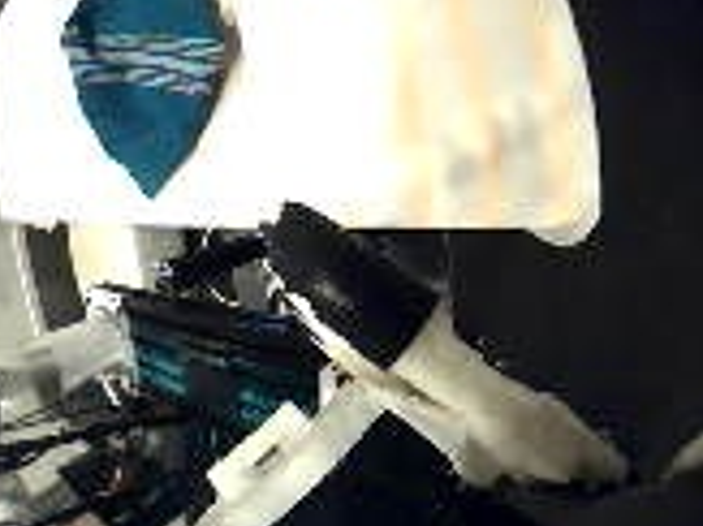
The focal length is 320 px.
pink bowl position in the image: not in the image
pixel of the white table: (x=463, y=49)
